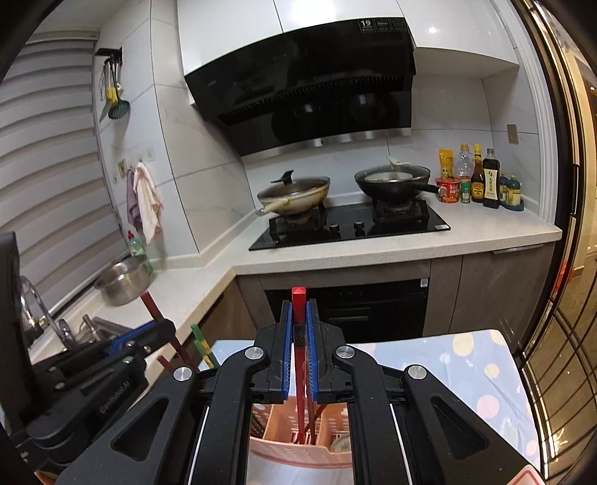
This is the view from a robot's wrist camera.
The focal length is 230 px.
Question: More than 1 meter between the camera and point x=325, y=302? (yes/no)
Answer: no

Question: From point x=296, y=425, how far is point x=325, y=302?
Answer: around 0.558 meters

Question: Is point x=497, y=230 farther from the camera than point x=296, y=425, or is it the other way around?
Answer: point x=497, y=230

